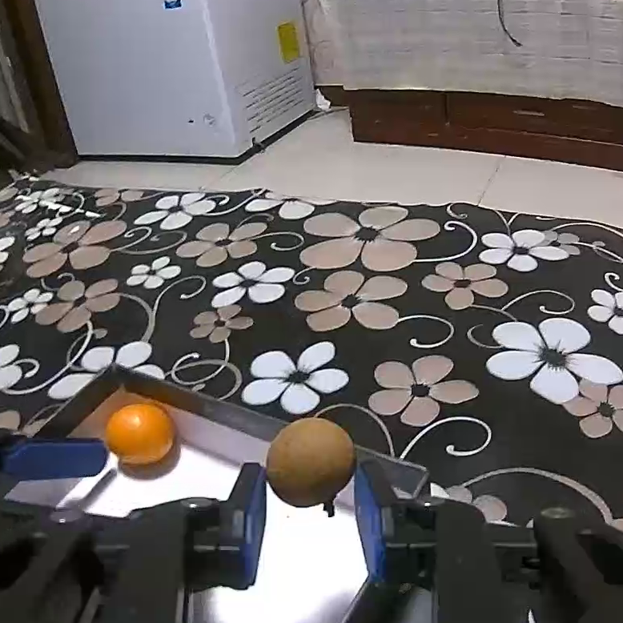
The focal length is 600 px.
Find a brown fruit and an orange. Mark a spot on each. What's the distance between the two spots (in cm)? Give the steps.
Brown fruit: pixel (311, 455), depth: about 13.6 cm
Orange: pixel (138, 433), depth: about 26.9 cm
Difference in the image plane: about 8.2 cm
Depth difference = 26.9 - 13.6 = 13.3 cm
Straight-line distance = sqrt(difference in the image plane^2 + depth difference^2) = sqrt(8.2^2 + 13.3^2) = 15.6 cm
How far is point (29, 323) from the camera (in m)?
0.423
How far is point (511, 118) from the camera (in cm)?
154.4
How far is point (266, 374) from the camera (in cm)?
33.7
